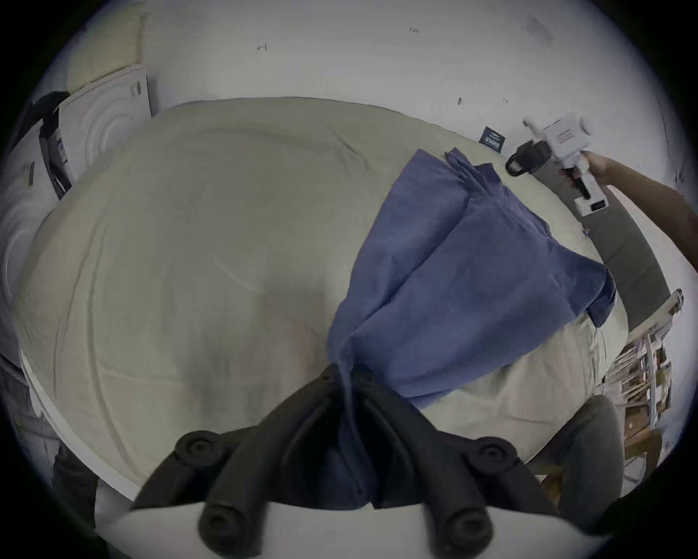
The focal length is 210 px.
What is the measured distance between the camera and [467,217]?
24.4 cm

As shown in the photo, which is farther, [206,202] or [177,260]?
[206,202]

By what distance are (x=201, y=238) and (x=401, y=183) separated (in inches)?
10.12

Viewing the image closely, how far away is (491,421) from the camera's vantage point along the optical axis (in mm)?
122

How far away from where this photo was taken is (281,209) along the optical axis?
19.5 centimetres

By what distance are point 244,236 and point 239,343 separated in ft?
0.320

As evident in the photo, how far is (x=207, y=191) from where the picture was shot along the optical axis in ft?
0.634

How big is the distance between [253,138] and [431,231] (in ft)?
1.108

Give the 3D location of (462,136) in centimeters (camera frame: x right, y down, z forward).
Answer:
(57.5, -73.5, 78.2)

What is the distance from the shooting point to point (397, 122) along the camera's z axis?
55.6 cm

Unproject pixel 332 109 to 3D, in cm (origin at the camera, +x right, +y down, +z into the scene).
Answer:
(-5.7, -56.1, 52.5)

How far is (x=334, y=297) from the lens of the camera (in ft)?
0.506

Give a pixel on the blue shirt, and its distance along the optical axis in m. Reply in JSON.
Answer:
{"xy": [472, 272], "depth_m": 0.190}

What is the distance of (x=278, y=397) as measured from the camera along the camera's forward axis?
0.111 metres

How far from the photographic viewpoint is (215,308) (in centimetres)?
13.1

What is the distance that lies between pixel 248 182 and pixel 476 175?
0.414 m

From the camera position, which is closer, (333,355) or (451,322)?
(333,355)

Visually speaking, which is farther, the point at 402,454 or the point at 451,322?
the point at 451,322
